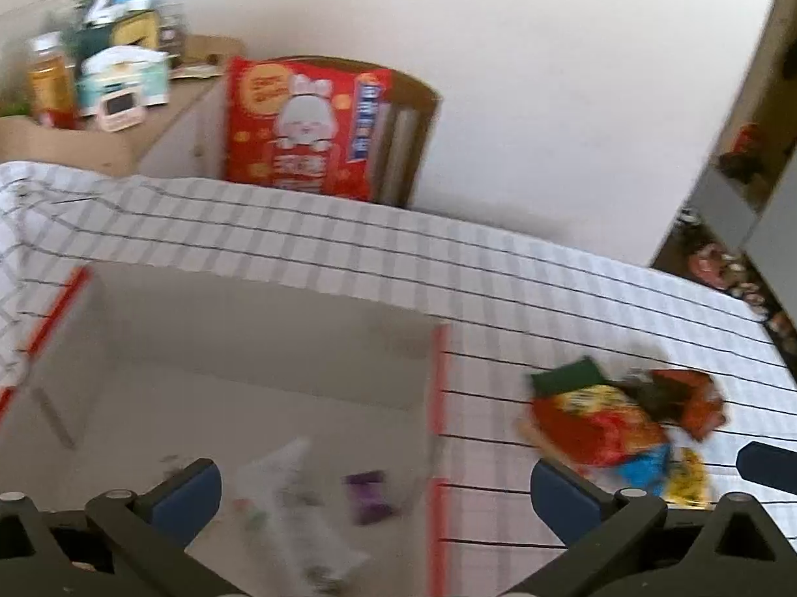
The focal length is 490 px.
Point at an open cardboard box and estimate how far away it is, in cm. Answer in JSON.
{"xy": [264, 329], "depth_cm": 35.4}
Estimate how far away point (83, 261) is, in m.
0.464
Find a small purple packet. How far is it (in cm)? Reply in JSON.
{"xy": [369, 495], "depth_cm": 34.6}
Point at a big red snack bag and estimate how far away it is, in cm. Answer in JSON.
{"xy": [304, 128], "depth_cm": 96.2}
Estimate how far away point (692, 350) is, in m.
0.532
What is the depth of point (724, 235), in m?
2.271
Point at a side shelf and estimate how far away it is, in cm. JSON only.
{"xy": [76, 135], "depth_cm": 52.8}
